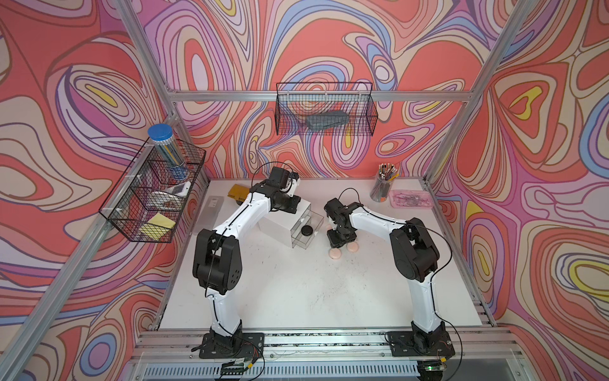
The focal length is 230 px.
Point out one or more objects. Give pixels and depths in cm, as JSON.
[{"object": "pink transparent pencil case", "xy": [400, 198], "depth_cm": 113.9}, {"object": "yellow sticky notes pad", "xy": [159, 226], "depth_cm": 64.0}, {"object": "white item in basket", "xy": [181, 190], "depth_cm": 74.2}, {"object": "dark grey item in basket", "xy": [324, 119], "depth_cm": 89.6}, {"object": "clear pen holder cup", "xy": [381, 191], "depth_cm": 110.1}, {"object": "blue lid pencil tube", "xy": [162, 136], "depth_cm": 71.1}]
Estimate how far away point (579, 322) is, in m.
0.571
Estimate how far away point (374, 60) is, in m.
0.847
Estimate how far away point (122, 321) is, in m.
0.702
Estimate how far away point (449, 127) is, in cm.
104.1
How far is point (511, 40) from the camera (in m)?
0.757
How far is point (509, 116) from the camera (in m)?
0.764
